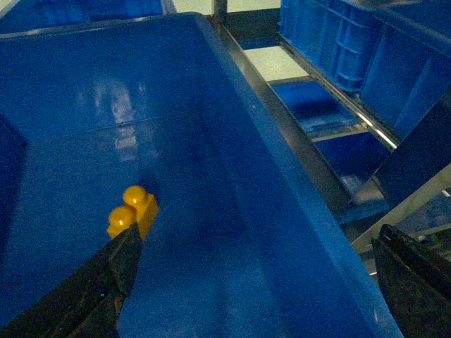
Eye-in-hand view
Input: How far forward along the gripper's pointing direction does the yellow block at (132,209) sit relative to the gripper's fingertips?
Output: Roughly 0.193 m ahead of the tips.
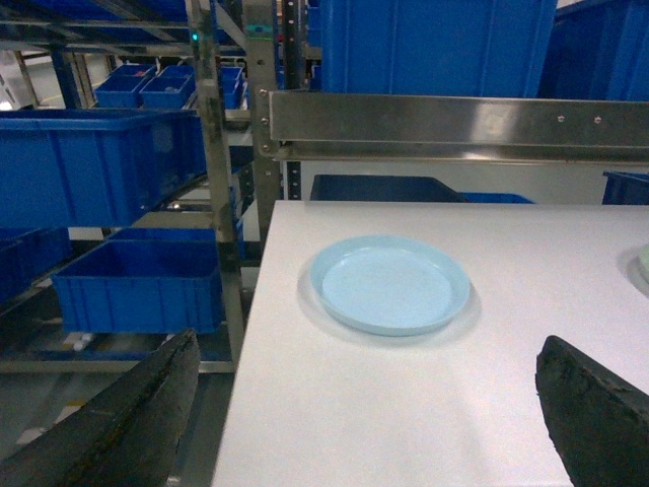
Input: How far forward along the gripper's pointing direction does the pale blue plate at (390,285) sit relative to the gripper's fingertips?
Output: Roughly 0.322 m ahead of the tips.
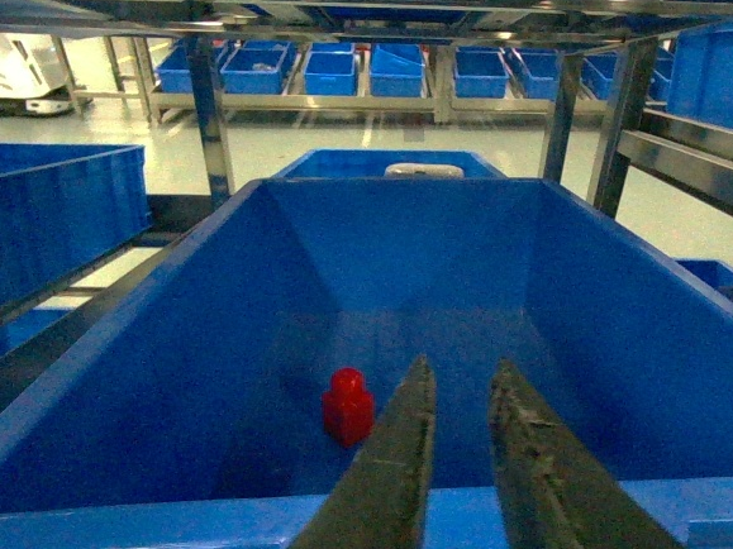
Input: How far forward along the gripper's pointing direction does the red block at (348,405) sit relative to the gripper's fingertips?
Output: Roughly 0.206 m ahead of the tips.
